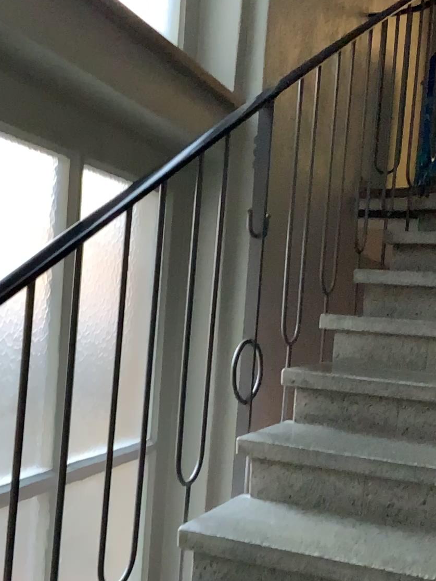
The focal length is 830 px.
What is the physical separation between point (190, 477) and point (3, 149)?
34.9 inches

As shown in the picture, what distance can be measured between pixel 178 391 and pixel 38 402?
334mm

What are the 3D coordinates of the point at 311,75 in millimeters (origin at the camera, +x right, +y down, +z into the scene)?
(287, -657, 2589)

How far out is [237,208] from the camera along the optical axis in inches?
110

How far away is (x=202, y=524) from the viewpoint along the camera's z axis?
6.26 feet

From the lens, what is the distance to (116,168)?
2.39 meters

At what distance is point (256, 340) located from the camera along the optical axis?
7.89 ft

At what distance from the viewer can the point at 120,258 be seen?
5.62 feet

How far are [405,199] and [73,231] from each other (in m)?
2.19

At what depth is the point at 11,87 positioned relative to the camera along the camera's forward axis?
1908mm

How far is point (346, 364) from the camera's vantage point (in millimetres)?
2553

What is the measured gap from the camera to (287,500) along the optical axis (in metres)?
2.08

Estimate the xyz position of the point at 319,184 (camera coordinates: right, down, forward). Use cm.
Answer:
(34, -36, 282)

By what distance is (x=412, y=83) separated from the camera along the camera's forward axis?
3.68 metres

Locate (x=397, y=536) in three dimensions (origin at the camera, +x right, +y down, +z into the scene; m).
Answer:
(0.42, 0.57, 1.90)
